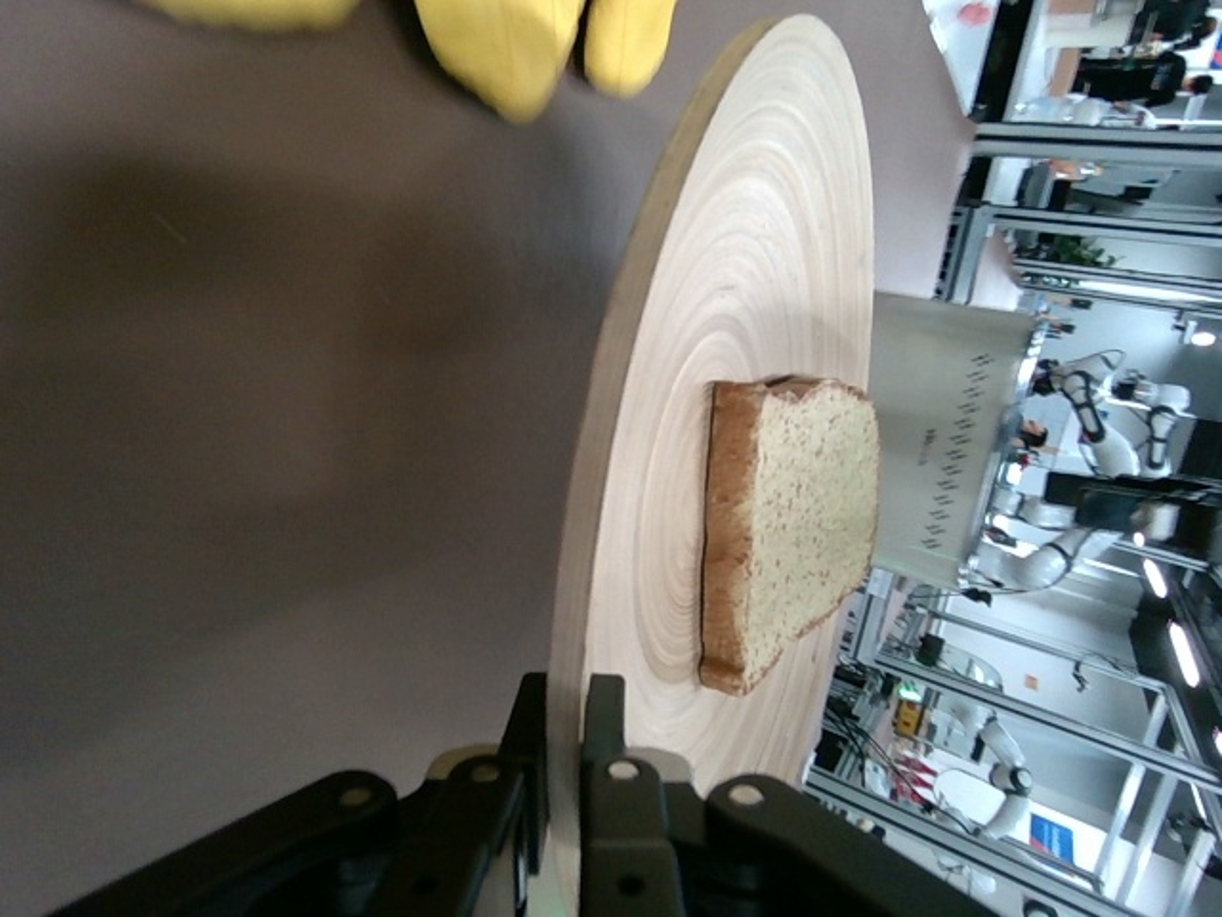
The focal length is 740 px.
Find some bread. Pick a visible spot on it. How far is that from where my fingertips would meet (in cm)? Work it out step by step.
Where the fingertips would meet: pixel (570, 746), depth ~ 16.4 cm
Bread: pixel (787, 526), depth ~ 25.3 cm
Ahead = object depth - fingertip depth = 25.3 - 16.4 = 8.9 cm
Right of the fingertips ~ 6.8 cm
Down from the fingertips ~ -4.2 cm
Total distance = sqrt(ahead**2 + right**2 + down**2) = sqrt(8.9**2 + 6.8**2 + (-4.2)**2) = 12.0 cm
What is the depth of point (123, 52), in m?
0.152
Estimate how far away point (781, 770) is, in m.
0.317
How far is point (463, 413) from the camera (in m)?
0.273
